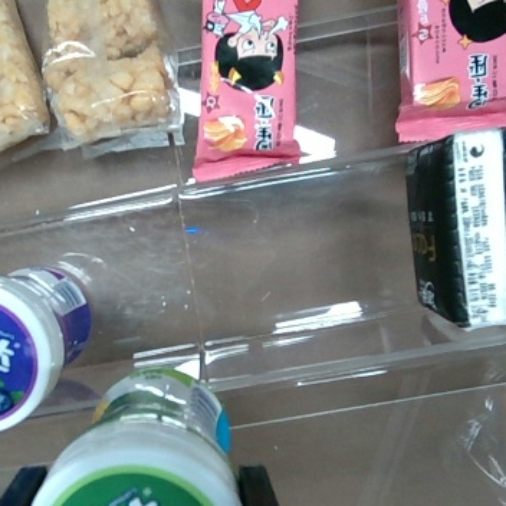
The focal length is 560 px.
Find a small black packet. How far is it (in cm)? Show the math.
Position in the image: (457, 174)
Opposite edges: (457, 133), (469, 327)
Span in the image = √((469 − 457)² + (327 − 133)²) = 194 px
Actual span ≈ 7.3 cm
Depth = focal length × actual span / span in the image = 560 × 7.3 / 194 = 21.1 cm
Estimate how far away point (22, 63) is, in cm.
30.3
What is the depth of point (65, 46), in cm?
30.8
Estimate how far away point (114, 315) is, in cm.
35.6
